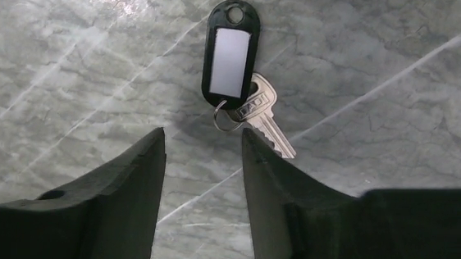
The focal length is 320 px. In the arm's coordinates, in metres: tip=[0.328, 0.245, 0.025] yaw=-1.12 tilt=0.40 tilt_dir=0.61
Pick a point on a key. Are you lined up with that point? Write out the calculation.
Key: at (255, 111)
Where the gripper would land: (204, 121)
Error right in the image ~ 0.025 m
Error up in the image ~ 0.007 m
Image right, in the arm's axes = (cos(yaw), sin(yaw)) = (cos(-1.12), sin(-1.12)) = (0.436, -0.900)
Image up, in the arm's axes = (-sin(yaw), cos(yaw)) = (0.900, 0.436)
Move = error right * image right + error up * image up = 0.025 * (0.436, -0.900) + 0.007 * (0.900, 0.436) = (0.017, -0.019) m
New position = tip + move = (0.328, 0.245) + (0.017, -0.019) = (0.345, 0.226) m
Length of the move = sqrt(0.017**2 + (-0.019)**2) = 0.025 m
Lined up (within 0.02 m)? 0.025 >= 0.02, so no
